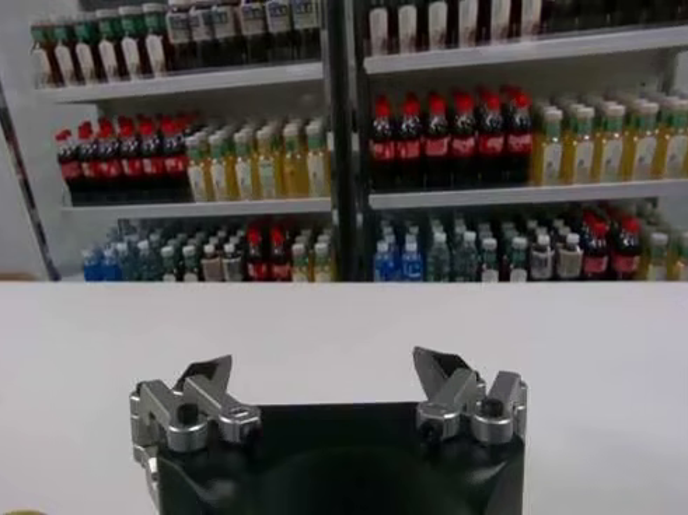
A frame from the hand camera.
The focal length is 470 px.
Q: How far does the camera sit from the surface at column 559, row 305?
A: 55.3 cm
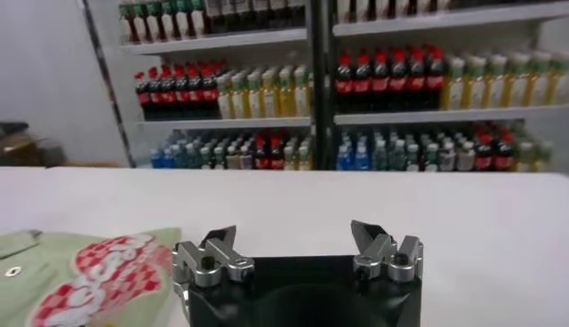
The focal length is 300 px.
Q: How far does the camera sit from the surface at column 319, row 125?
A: 122.1 cm
